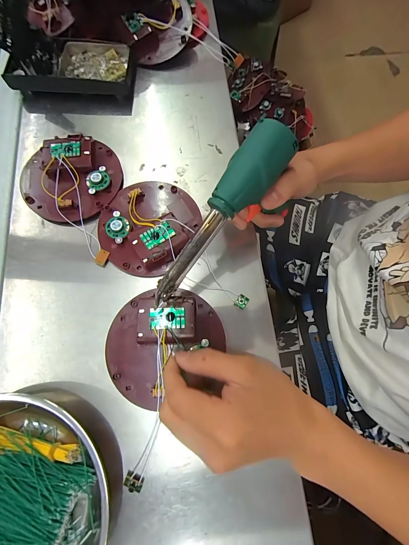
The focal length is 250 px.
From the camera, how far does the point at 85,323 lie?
27.2cm

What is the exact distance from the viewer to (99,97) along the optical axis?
0.358m

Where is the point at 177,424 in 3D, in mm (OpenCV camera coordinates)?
(-20, 112, 184)

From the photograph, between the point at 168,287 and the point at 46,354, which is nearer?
the point at 168,287

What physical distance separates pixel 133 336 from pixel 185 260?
0.358ft

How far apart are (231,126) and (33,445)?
0.435 metres

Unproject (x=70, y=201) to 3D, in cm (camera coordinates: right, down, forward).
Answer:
(-15.9, -8.4, 29.7)

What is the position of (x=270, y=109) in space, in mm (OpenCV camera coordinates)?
(190, -465, 715)

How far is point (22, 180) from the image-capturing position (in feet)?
1.034

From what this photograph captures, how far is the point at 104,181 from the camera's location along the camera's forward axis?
0.310 m

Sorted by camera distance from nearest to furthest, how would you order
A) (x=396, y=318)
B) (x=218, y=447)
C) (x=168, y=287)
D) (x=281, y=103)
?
1. (x=218, y=447)
2. (x=168, y=287)
3. (x=396, y=318)
4. (x=281, y=103)

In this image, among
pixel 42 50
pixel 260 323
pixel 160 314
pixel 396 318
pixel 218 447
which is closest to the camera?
pixel 218 447

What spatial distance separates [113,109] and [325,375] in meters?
0.520

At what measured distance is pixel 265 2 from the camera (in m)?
0.755

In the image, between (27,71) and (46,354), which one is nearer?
(46,354)

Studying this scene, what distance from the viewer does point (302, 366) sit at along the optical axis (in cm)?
39.3

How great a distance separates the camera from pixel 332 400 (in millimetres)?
373

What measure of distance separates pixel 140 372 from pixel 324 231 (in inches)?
15.60

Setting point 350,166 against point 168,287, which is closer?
point 168,287

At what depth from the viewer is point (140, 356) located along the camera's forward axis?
25.8 cm

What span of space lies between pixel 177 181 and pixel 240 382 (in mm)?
254

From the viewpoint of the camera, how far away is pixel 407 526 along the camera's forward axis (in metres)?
0.192

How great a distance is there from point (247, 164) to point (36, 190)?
10.34 inches
